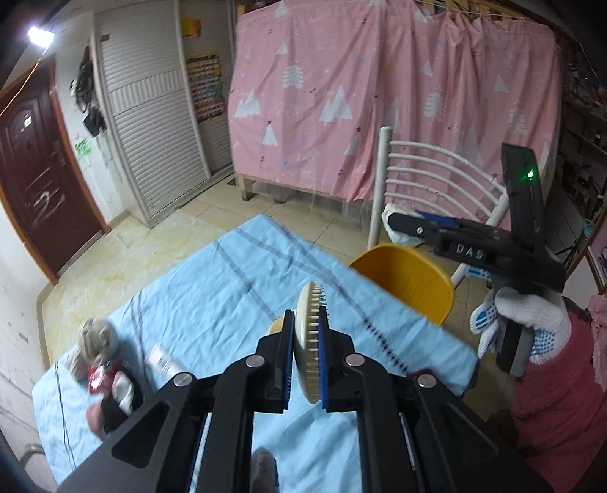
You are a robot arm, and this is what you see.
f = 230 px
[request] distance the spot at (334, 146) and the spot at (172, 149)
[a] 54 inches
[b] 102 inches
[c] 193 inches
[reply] [a] 54 inches
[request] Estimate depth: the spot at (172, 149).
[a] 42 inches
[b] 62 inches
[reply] [b] 62 inches
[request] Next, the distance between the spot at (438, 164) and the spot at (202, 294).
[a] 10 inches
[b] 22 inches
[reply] [b] 22 inches
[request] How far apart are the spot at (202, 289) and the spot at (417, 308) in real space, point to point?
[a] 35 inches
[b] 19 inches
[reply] [b] 19 inches
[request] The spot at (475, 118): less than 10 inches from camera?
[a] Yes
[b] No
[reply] [b] No
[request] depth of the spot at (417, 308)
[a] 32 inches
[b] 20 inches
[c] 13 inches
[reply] [b] 20 inches
